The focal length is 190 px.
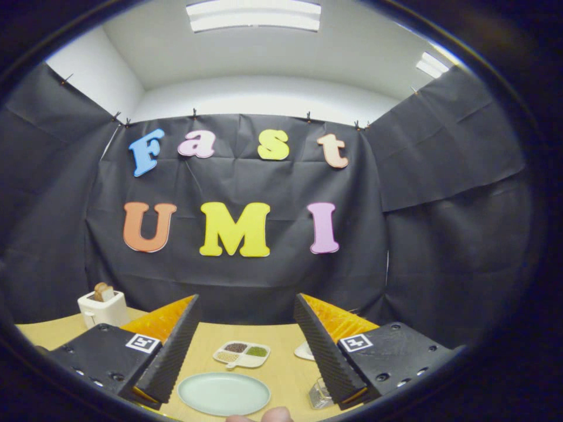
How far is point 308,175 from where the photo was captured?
109.9 centimetres

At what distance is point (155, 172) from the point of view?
2.993 ft

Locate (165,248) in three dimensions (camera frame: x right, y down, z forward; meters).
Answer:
(-0.570, 0.213, 0.792)

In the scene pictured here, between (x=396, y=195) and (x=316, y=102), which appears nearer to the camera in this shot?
(x=396, y=195)

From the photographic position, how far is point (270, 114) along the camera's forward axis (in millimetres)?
1267

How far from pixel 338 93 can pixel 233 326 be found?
2.274 meters

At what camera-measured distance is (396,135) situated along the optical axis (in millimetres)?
918

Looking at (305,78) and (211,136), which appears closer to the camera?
(211,136)

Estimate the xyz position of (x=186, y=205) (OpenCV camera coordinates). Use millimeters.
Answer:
(-493, -36, 897)

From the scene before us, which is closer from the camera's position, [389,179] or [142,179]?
[142,179]

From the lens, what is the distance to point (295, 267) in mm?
907

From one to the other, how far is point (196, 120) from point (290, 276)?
130.4 centimetres

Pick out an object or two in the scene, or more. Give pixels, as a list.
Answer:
- desk (283, 375)

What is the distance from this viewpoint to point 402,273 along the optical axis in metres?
0.820

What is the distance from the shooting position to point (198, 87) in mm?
1340

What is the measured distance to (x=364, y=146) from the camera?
118.0 cm

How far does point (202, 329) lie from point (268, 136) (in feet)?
4.204

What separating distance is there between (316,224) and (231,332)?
734 millimetres
